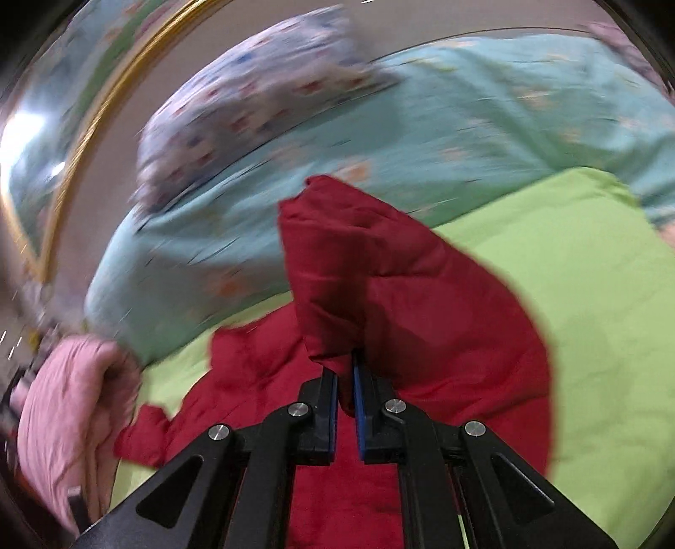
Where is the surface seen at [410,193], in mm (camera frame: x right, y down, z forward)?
(113, -157, 400)

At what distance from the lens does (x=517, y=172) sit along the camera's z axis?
35.7cm

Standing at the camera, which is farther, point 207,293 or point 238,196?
point 207,293

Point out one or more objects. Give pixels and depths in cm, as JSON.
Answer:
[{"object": "patterned pillow", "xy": [252, 93], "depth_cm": 31.6}]

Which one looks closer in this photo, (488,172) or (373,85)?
(373,85)

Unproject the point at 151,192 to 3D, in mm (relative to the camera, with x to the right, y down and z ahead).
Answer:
(-383, -193, 392)

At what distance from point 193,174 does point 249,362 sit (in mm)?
369

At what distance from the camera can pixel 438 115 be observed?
13.77 inches

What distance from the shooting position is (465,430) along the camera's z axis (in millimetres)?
66

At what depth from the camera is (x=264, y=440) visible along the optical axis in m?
0.063

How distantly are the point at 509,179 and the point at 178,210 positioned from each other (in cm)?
62.6

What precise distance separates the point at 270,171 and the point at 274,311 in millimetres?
266

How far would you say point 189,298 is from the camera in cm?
50.3

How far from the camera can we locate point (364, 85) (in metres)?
0.325

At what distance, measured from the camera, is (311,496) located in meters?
0.222

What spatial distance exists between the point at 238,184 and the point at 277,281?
19.6cm

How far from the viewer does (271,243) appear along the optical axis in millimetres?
439

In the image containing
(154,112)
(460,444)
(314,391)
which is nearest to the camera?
(460,444)
